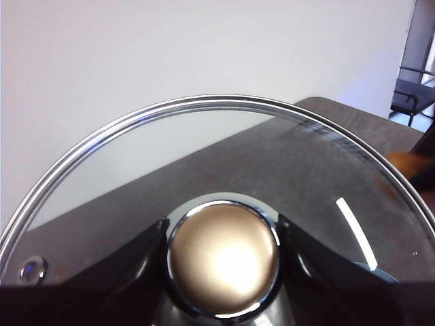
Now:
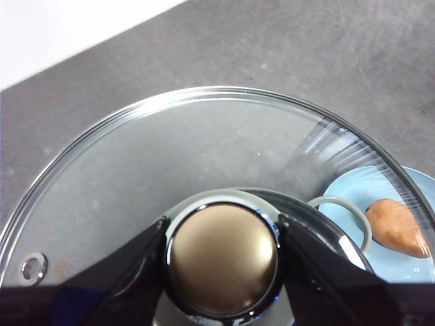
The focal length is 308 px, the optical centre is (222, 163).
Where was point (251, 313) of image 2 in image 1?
moved
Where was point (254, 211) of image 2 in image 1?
moved
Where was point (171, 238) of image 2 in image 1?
moved
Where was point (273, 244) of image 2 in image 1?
moved
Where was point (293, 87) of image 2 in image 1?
hidden
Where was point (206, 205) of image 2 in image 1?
moved
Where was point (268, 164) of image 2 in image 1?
hidden
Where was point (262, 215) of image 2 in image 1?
moved
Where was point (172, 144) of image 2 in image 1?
hidden
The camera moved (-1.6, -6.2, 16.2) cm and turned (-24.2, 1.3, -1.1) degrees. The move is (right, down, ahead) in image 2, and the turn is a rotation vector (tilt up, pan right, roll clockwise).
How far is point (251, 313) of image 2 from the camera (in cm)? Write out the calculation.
In image 1: it moved, so can't triangulate
Depth by eye ≈ 9.7 cm
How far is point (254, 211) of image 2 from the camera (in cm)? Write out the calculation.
In image 1: it moved, so can't triangulate
Depth by eye ≈ 10.7 cm
